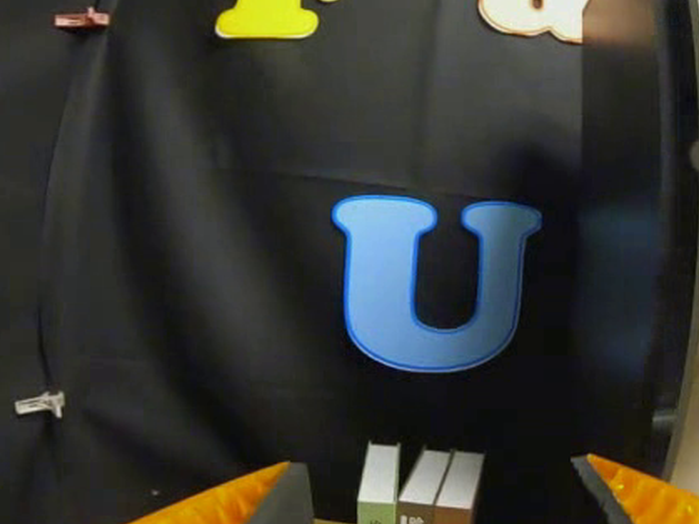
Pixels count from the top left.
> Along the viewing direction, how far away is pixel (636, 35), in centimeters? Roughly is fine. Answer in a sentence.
Seen from the camera, pixel (636, 35) lies at a depth of 43 cm.
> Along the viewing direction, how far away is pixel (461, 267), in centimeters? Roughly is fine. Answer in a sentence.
Seen from the camera, pixel (461, 267) lies at a depth of 84 cm.
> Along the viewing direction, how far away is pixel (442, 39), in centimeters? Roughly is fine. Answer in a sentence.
Seen from the camera, pixel (442, 39) lies at a depth of 82 cm.
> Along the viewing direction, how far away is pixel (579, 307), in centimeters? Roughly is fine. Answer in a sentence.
Seen from the camera, pixel (579, 307) lies at a depth of 66 cm.
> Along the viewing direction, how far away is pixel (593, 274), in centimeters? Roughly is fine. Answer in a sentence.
Seen from the camera, pixel (593, 274) lies at a depth of 60 cm.
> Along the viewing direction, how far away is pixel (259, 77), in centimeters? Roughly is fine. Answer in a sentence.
Seen from the camera, pixel (259, 77) lies at a depth of 82 cm.
